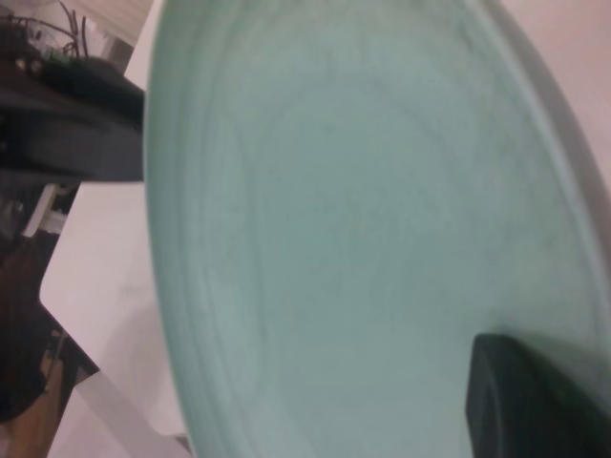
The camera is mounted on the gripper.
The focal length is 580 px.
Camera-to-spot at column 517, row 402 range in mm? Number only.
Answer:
97
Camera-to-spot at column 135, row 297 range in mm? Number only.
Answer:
650
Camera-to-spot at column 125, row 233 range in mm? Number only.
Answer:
708
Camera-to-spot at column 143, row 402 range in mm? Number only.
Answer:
575
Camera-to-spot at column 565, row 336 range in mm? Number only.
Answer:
107
